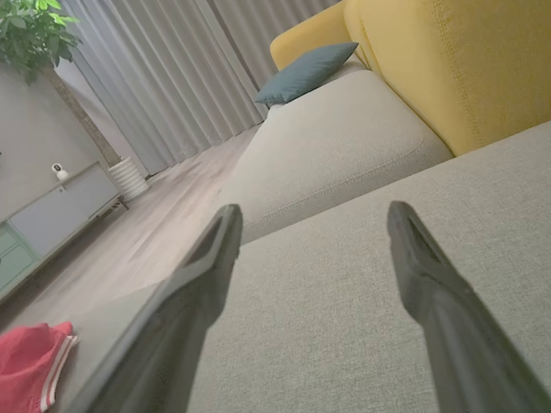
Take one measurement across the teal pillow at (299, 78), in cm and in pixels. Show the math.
Real span ≈ 51.4 cm
Edges: (265, 104), (348, 42)
Span in the image = √((348 − 265)² + (104 − 42)²) = 104 px
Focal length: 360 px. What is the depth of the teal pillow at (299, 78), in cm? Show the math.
Depth = focal length × real span ÷ span in the image = 360 × 51.4 ÷ 104 = 177.9 cm
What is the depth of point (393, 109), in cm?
87.4
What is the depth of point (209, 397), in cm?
29.3
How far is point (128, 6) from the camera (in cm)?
355.8
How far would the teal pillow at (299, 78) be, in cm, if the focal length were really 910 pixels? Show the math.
Depth = focal length × real span ÷ span in the image = 910 × 51.4 ÷ 104 = 449.8 cm
